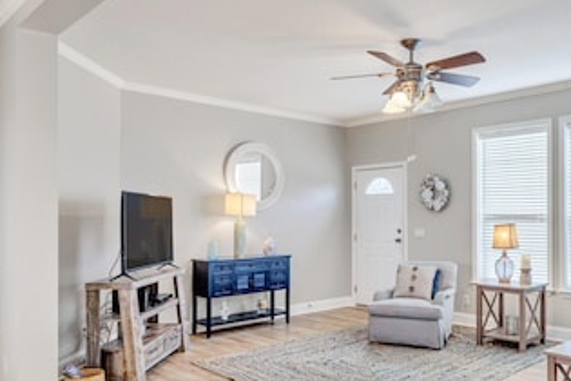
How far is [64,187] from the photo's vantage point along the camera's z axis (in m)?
4.76

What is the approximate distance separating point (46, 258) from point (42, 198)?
0.38m

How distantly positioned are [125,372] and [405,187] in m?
4.02

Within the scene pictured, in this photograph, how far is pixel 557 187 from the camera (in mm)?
5180

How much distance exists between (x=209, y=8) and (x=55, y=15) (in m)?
0.88

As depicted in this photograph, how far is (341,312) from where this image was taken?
6894 millimetres

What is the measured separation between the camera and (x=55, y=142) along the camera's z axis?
3.74 metres

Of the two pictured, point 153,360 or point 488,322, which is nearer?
point 153,360

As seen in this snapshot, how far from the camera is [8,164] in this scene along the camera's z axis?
3.72m

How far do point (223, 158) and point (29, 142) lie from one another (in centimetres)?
294

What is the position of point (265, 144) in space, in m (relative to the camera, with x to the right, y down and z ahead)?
(-0.20, -0.56, 6.79)

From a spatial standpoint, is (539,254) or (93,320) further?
(539,254)

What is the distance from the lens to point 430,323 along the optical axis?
480cm

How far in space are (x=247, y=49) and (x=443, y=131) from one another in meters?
2.90

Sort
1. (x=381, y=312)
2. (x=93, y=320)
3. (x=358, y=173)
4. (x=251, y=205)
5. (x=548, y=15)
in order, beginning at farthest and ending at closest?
(x=358, y=173)
(x=251, y=205)
(x=381, y=312)
(x=93, y=320)
(x=548, y=15)

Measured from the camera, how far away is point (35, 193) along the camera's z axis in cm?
366

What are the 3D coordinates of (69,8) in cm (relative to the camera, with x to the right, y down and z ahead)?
(-116, -100, 325)

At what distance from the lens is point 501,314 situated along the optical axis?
17.2 feet

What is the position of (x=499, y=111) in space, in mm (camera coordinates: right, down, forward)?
(2396, -873, 5711)

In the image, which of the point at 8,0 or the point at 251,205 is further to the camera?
the point at 251,205

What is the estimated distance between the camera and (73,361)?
4646mm

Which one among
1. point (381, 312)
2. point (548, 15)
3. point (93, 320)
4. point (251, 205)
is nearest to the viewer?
point (548, 15)

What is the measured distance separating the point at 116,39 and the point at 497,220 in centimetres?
416
